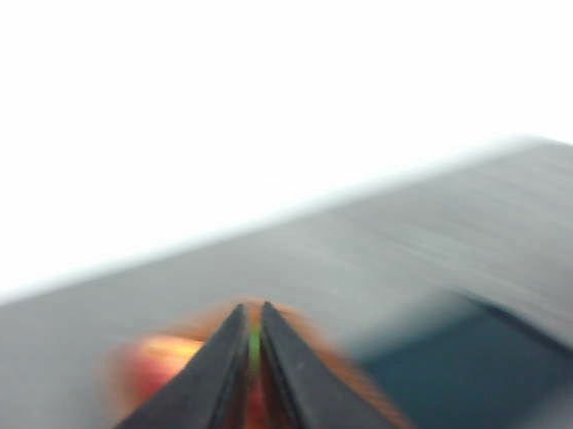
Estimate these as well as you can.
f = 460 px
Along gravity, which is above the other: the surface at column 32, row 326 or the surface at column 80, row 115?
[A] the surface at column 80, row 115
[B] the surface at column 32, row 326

A

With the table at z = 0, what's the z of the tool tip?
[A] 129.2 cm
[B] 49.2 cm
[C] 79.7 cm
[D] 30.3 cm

D

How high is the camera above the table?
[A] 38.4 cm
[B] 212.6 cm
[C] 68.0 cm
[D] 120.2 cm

A

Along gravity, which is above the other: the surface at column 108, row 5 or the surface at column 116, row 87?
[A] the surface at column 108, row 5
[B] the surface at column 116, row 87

A

